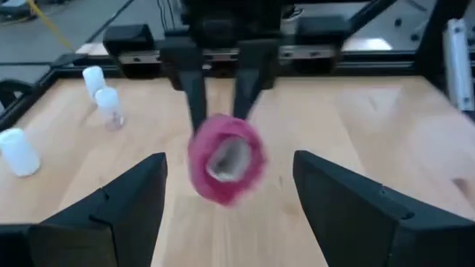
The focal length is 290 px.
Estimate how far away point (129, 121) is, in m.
0.47
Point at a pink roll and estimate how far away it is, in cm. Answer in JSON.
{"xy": [226, 153], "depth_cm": 14.2}
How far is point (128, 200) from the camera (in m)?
0.07
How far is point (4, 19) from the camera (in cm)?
371.9
